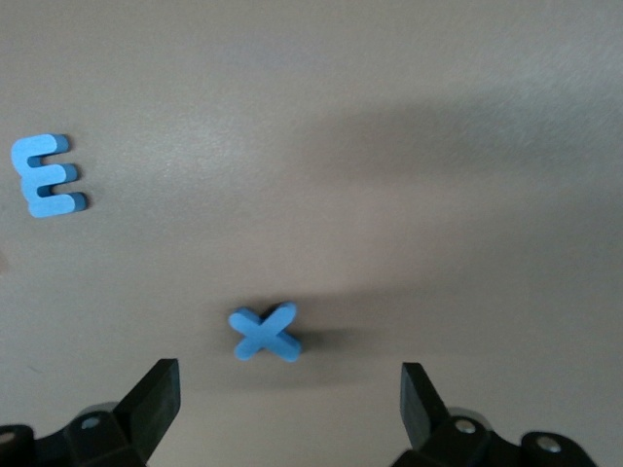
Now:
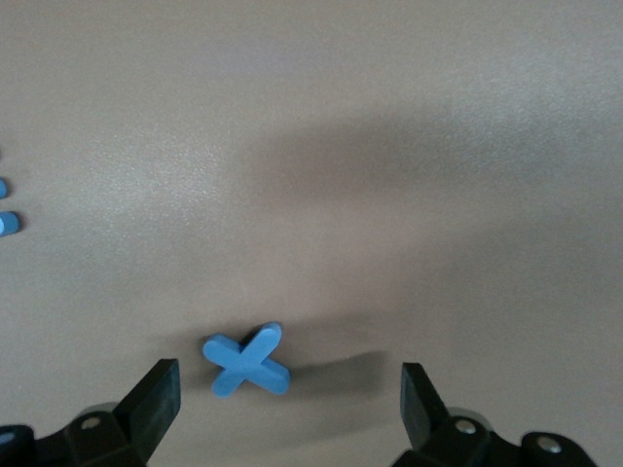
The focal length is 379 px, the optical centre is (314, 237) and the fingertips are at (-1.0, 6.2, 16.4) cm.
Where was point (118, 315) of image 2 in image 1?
[161, 285]
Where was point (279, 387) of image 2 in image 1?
[291, 356]
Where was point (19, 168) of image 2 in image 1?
[88, 157]
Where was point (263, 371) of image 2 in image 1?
[278, 341]
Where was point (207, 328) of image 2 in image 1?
[234, 301]
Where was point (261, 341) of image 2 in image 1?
[278, 316]
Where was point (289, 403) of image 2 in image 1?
[299, 367]
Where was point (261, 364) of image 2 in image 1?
[276, 336]
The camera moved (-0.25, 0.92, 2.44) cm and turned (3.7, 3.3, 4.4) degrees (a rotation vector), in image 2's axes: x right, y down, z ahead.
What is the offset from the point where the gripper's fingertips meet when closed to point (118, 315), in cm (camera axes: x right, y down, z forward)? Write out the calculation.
In image 1: (161, 285)
Lens distortion: small
With the camera's turn undone = (161, 285) rotated by (-3.7, -3.3, -4.4) degrees = (138, 325)
Parallax in x = 138 - 118 = 20 px
Pixels from centre = 138 - 314 = -176 px
Depth = (focal length × move right - pixels from centre × move ahead) / parallax = (379 × (-0.25) - (-176) × 2.44) / 20 = (-94.75 - (-429.44)) / 20 = 334.69 / 20 = 16.7 cm
Right of the camera = (x - centre x) × depth / focal length = (118 - 314) × 16.7 / 379 = -8.6 cm
Down from the camera = (y - centre y) × depth / focal length = (315 - 237) × 16.7 / 379 = 3.4 cm
From the fingertips = (right, down, depth) - fingertips = (-8.6, 3.4, 16.7) - (-1.0, 6.2, 16.4) = (-7.6, -2.8, 0.3) cm
Between the fingers? no
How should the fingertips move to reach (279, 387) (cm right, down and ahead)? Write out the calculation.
In image 1: (291, 356)
Lens distortion: small
With the camera's turn undone = (291, 356) rotated by (-3.7, -3.3, -4.4) degrees = (279, 386)
Parallax in y = 386 - 387 = -1 px, too small to triangulate
Depth ≈ 15.5 cm
Right of the camera = (x - centre x) × depth / focal length = (279 - 314) × 15.5 / 379 = -1.4 cm
Down from the camera = (y - centre y) × depth / focal length = (387 - 237) × 15.5 / 379 = 6.1 cm
From the fingertips = (right, down, depth) - fingertips = (-1.4, 6.1, 15.5) - (-1.0, 6.2, 16.4) = (-0.4, -0.1, -0.9) cm
Between the fingers? yes
